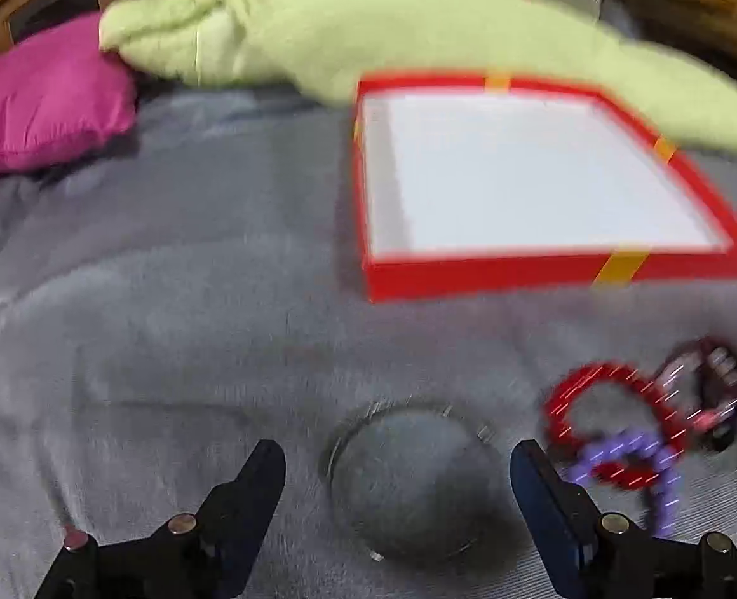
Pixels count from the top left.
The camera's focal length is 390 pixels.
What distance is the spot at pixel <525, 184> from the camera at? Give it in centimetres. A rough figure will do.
25 centimeters

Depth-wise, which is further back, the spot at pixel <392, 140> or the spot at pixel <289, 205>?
the spot at pixel <392, 140>

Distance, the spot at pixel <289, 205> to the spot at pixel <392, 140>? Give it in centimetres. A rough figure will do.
11 centimeters

